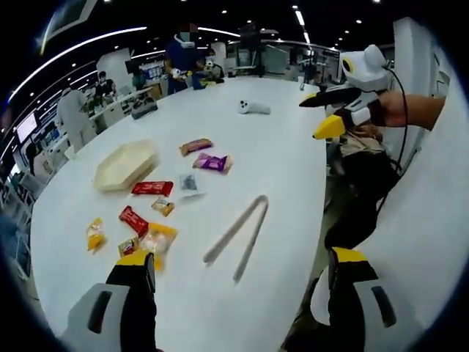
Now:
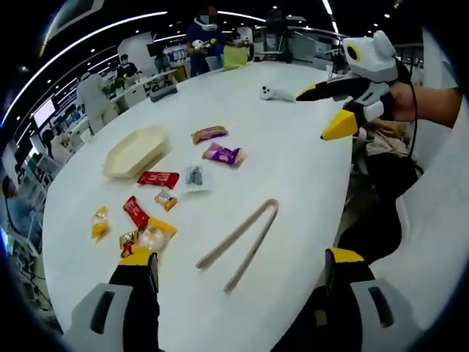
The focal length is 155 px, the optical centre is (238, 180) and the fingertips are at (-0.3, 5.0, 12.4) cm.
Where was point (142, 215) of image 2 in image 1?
[141, 222]
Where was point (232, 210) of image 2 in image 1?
[228, 208]
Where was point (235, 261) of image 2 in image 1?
[238, 253]
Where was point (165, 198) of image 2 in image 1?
[163, 204]
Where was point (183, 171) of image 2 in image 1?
[177, 180]
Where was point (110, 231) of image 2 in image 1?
[107, 241]
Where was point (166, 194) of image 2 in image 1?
[163, 201]
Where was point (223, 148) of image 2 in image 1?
[212, 157]
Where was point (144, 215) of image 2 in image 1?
[143, 222]
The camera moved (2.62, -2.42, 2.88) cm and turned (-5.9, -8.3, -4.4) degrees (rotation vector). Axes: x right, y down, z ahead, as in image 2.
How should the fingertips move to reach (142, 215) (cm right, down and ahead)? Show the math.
In image 1: (141, 222)
Lens distortion: large, but it mostly cancels out here
Without the rotation = (141, 222) rotated by (5.9, 8.3, 4.4) degrees = (169, 197)
Shift in x = 169 − 142 = 27 px
Pixels from centre = 169 − 238 = -69 px
Depth = (focal length × move right − pixels from centre × move ahead) ÷ shift = (155 × 2.62 − (-69) × 2.88) ÷ 27 = (406.1 − (-198.72)) ÷ 27 = 604.82 ÷ 27 = 22.4 cm
Right of the camera ≈ -16.4 cm
Down from the camera ≈ 6.1 cm
From the fingertips = (right, down, depth) − fingertips = (-16.4, 6.1, 22.4) − (-0.3, 5.0, 12.4) = (-16.1, 1.1, 10.0) cm
Would closing now pinch that exact spot? no
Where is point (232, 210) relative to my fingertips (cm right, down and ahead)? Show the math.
In image 1: (228, 208)
Lens distortion: small
Without the rotation = (228, 208) rotated by (5.9, 8.3, 4.4) degrees = (249, 192)
Shift in y = 192 − 210 = -18 px
Pixels from centre = 192 − 180 = 12 px
Depth = (focal length × move down − pixels from centre × move ahead) ÷ shift = (155 × (-2.42) − 12 × 2.88) ÷ (-18) = (-375.1 − 34.56) ÷ (-18) = -409.66 ÷ (-18) = 22.8 cm
Right of the camera = (x − centre x) × depth ÷ focal length = (232 − 238) × 22.8 ÷ 155 = -0.9 cm
Down from the camera = (y − centre y) × depth ÷ focal length = (210 − 180) × 22.8 ÷ 155 = 4.4 cm
From the fingertips = (right, down, depth) − fingertips = (-0.9, 4.4, 22.8) − (-0.3, 5.0, 12.4) = (-0.6, -0.6, 10.4) cm
Would closing now pinch that exact spot? no
